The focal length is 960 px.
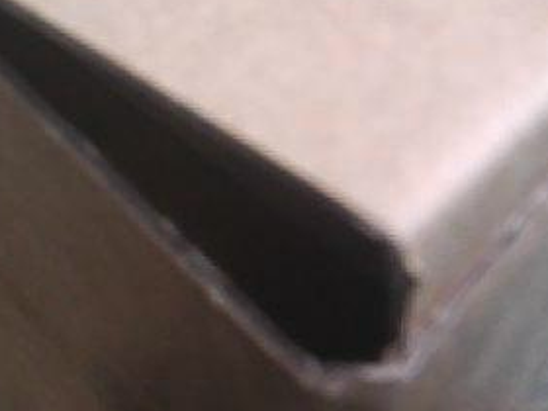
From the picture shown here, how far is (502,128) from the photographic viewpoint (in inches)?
2.62

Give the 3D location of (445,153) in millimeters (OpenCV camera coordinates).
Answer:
(12, -3, 65)

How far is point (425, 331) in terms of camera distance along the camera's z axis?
7.1 centimetres

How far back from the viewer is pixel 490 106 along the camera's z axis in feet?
0.222

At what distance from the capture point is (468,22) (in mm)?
73

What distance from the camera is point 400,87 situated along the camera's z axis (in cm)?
6.9

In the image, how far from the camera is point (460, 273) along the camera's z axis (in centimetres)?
7.0

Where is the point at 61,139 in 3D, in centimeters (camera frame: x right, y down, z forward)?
(-1.8, -0.6, 8.3)

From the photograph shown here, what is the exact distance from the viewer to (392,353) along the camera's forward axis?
0.229 feet

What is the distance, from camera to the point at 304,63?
0.235ft

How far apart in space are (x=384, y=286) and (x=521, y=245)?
0.017m

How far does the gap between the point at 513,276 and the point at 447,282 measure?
0.039 feet

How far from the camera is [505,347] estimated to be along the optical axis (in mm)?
89

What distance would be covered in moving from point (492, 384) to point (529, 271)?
0.017 metres

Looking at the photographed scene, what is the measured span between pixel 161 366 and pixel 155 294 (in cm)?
1.5

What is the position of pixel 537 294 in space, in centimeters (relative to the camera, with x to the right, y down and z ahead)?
(2.4, 0.8, 8.7)
